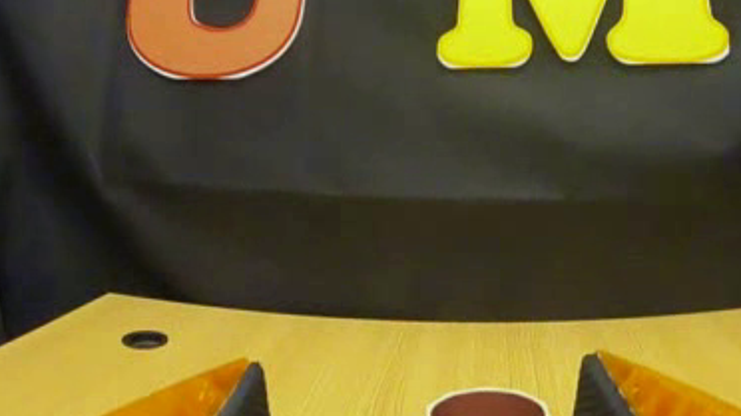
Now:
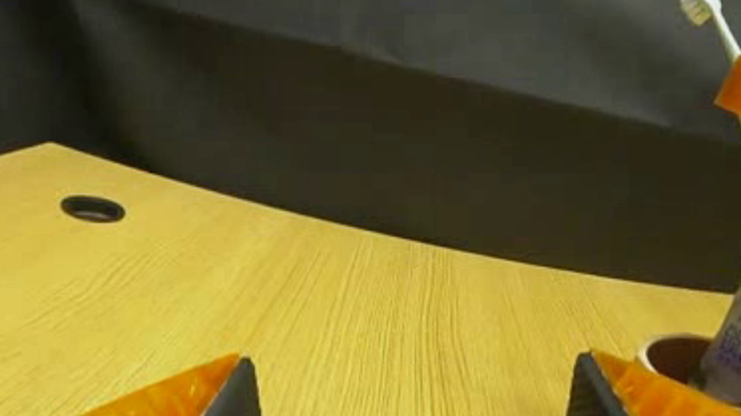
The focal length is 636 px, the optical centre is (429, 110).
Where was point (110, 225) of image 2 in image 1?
[159, 350]
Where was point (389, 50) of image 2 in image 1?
[336, 182]
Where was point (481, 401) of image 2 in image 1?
out of view
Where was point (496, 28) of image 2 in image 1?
[412, 149]
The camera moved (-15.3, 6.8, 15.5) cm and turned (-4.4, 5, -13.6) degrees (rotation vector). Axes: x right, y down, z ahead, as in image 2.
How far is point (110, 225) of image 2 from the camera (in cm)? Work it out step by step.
Same point in image 1: (159, 350)
Lens distortion: too large to triangulate
Depth by eye ≈ 40.4 cm
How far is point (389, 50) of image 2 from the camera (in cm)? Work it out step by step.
Same point in image 1: (336, 182)
Lens distortion: too large to triangulate
Depth by eye ≈ 59.1 cm
